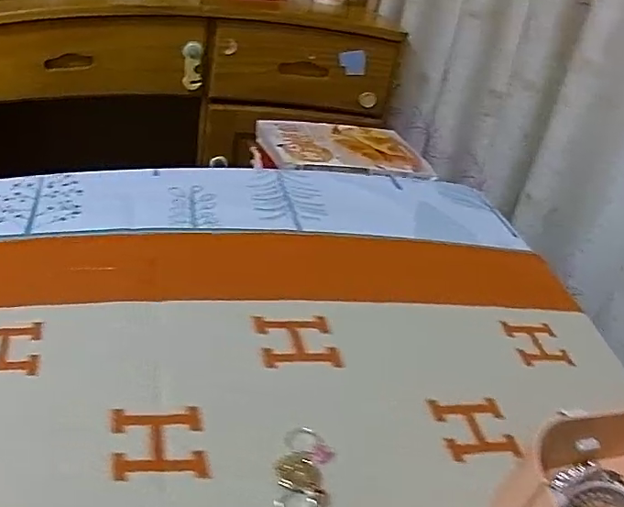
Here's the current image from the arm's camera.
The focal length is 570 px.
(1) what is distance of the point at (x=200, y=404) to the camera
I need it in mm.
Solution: 279 mm
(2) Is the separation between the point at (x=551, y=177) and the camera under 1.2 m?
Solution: yes
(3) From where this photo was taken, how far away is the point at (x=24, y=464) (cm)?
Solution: 22.9 cm
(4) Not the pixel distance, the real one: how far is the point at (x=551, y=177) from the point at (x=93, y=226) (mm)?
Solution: 496 mm
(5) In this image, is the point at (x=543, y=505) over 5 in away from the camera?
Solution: yes
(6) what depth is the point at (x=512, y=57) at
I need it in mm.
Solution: 775 mm
